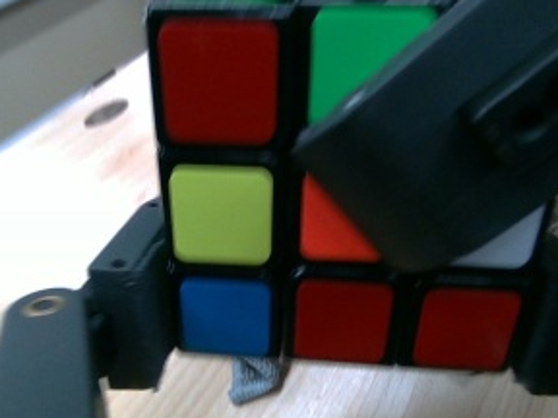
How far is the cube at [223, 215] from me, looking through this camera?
Roughly 0.08 m from the viewpoint.

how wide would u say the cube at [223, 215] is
Roughly 0.02 m.

